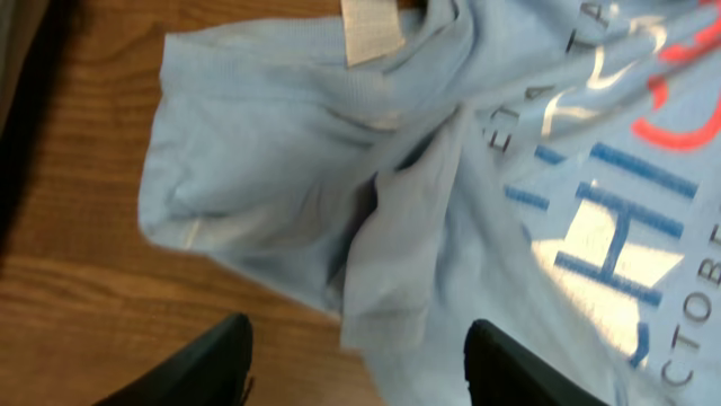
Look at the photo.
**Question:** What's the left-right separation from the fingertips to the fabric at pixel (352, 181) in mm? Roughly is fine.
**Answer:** 4 millimetres to the left

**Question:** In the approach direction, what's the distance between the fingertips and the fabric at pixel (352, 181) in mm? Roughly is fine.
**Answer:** 83 millimetres

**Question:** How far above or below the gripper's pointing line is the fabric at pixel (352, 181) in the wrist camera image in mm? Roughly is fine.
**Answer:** 8 millimetres up

